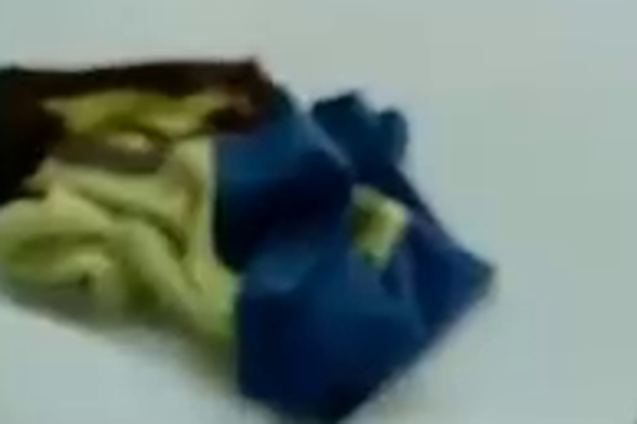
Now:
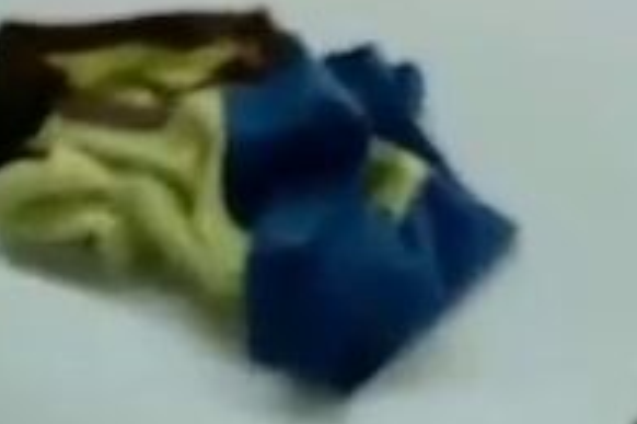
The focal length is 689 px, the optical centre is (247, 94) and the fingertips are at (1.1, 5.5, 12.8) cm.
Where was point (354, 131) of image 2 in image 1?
[339, 180]
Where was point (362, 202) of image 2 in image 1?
[346, 248]
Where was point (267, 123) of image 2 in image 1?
[256, 173]
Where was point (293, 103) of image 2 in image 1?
[281, 154]
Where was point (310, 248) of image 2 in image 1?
[297, 293]
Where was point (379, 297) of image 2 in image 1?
[361, 340]
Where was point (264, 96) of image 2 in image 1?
[253, 147]
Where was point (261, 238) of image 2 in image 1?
[250, 282]
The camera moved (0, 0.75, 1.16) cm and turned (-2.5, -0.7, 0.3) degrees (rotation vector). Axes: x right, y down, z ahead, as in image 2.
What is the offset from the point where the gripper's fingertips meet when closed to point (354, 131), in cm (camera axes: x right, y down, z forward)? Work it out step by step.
Same point in image 1: (339, 180)
Lens distortion: too large to triangulate
Estimated depth ≈ 25.7 cm
Right of the camera = (x - centre x) · depth / focal length = (354 - 247) · 25.7 / 689 = 4.0 cm
Down from the camera = (y - centre y) · depth / focal length = (131 - 94) · 25.7 / 689 = 1.4 cm
Offset = (right, down, depth) - fingertips = (4.0, 1.4, 25.7) - (1.1, 5.5, 12.8) = (2.9, -4.1, 12.9) cm
Between the fingers? no
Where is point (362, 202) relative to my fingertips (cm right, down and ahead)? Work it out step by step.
Same point in image 1: (346, 248)
Lens distortion: too large to triangulate
Estimated depth ≈ 24.4 cm
Right of the camera = (x - centre x) · depth / focal length = (362 - 247) · 24.4 / 689 = 4.1 cm
Down from the camera = (y - centre y) · depth / focal length = (202 - 94) · 24.4 / 689 = 3.8 cm
Offset = (right, down, depth) - fingertips = (4.1, 3.8, 24.4) - (1.1, 5.5, 12.8) = (3.0, -1.7, 11.6) cm
Between the fingers? no
